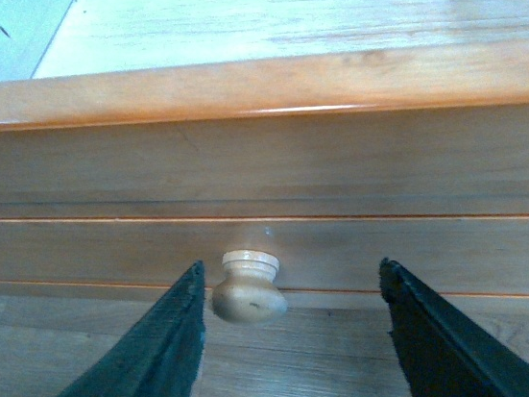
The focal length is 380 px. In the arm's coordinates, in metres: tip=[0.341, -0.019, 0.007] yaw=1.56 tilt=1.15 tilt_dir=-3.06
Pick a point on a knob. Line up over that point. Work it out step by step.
Knob: at (249, 287)
Where the gripper would land: (296, 293)
Offset right in the image ≈ -0.012 m
Offset up in the image ≈ 0.000 m
Image right, in the arm's axes = (cos(yaw), sin(yaw)) = (cos(1.56), sin(1.56)) = (0.011, 1.000)
Image up, in the arm's axes = (-sin(yaw), cos(yaw)) = (-1.000, 0.011)
Move = offset right * image right + offset up * image up = -0.012 * (0.011, 1.000) + 0.000 * (-1.000, 0.011) = (0.000, -0.012) m
Target = tip + move = (0.341, -0.019) + (0.000, -0.012) = (0.341, -0.031) m
Length of the move = sqrt(0.000^2 + (-0.012)^2) = 0.012 m
Lined up before moving (within 0.02 m)? 0.012 < 0.02, so yes
